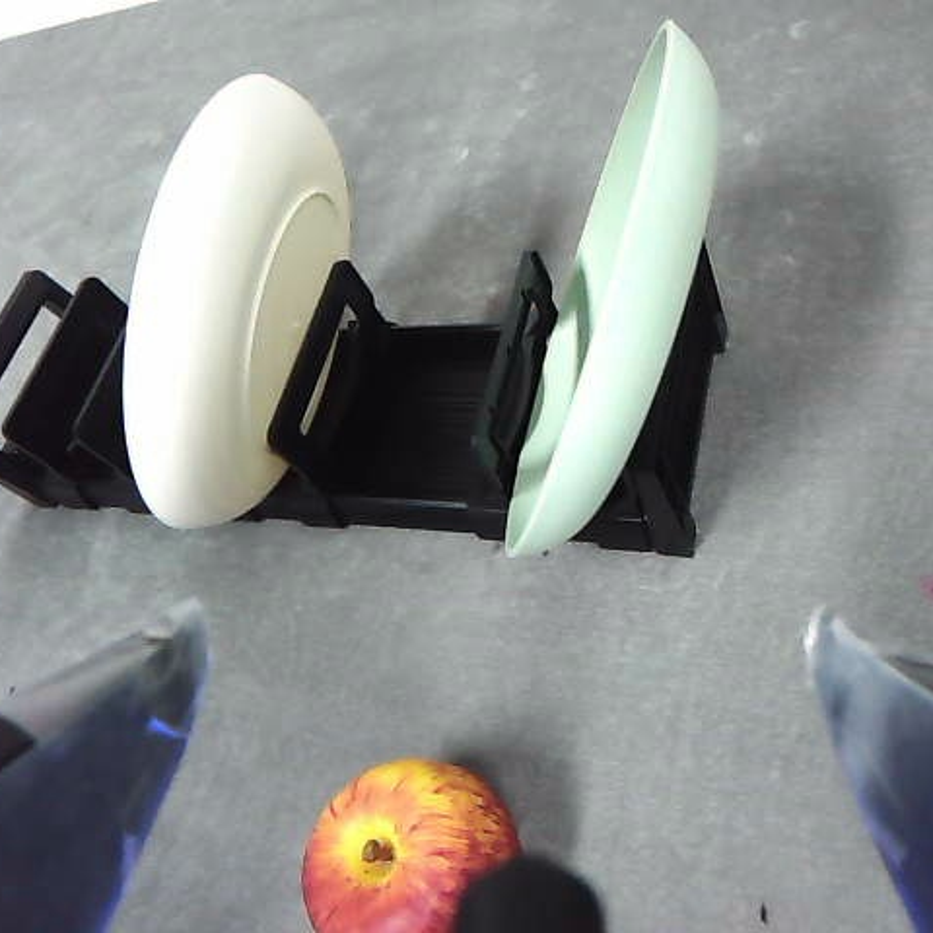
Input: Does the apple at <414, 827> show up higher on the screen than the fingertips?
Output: no
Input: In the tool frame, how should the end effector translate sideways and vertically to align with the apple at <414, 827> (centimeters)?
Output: 3.2 left / 14.4 down
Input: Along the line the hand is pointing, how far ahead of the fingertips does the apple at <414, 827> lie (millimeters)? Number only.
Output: 111
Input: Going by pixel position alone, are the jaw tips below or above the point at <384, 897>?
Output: above
